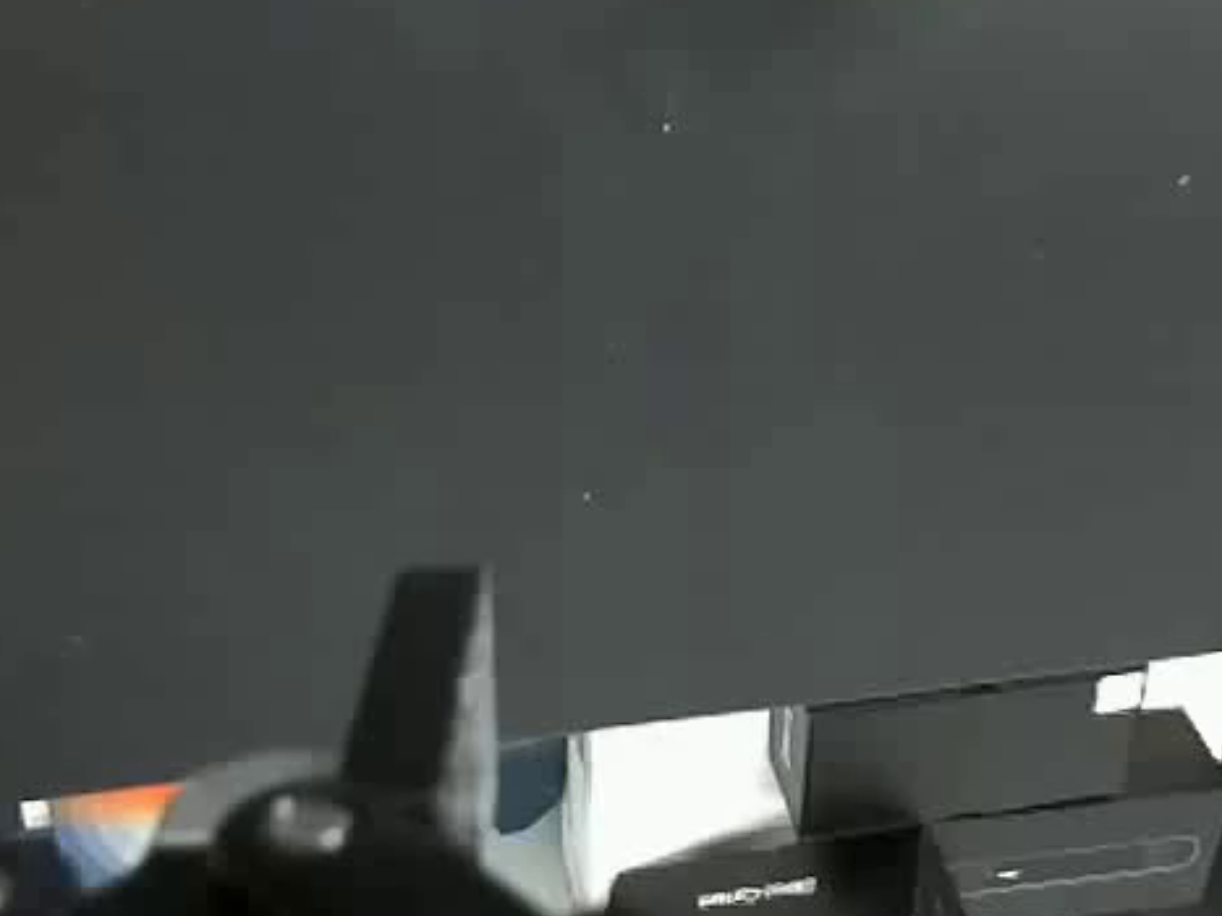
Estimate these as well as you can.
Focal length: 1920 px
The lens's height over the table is 23.5 inches.
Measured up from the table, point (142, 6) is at 0.0 inches.
